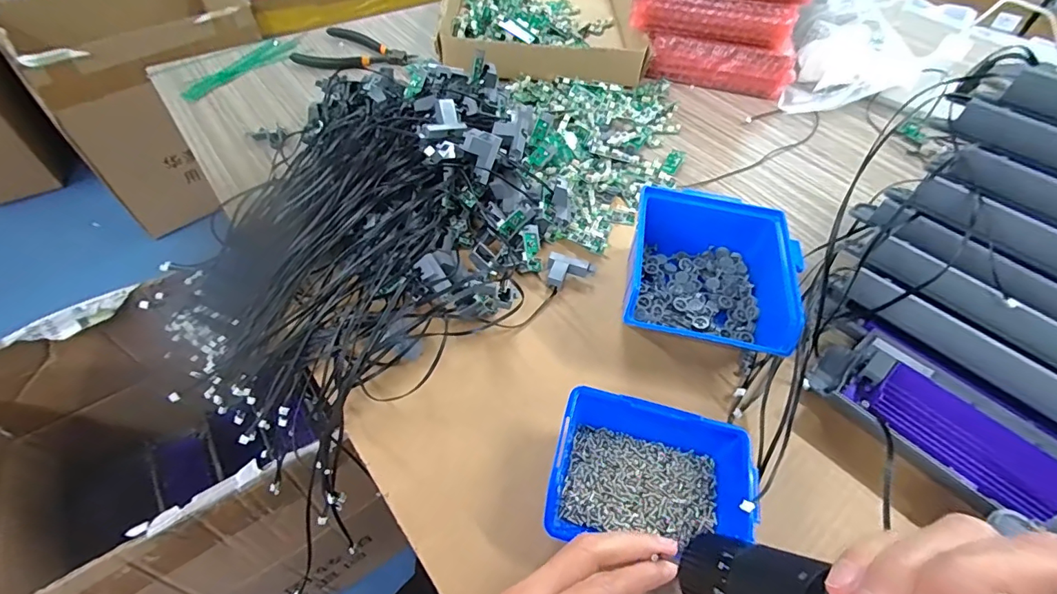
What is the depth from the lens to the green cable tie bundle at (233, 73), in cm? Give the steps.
Opposite edges: (181, 94), (298, 39)
Physical size across the view ≈ 16.2 cm
Size in pixels = √((298 − 181)² + (94 − 39)²) = 129 px
Focal length ≈ 470 px
Depth = focal length × physical size / size in pixels = 470 × 16.2 / 129 = 59.0 cm
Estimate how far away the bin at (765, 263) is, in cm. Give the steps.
Opposite edges: (629, 258), (800, 293)
Physical size across the view ≈ 13.9 cm
Size in pixels = √((800 − 629)² + (293 − 258)²) = 175 px
Depth = focal length × physical size / size in pixels = 470 × 13.9 / 175 = 37.3 cm
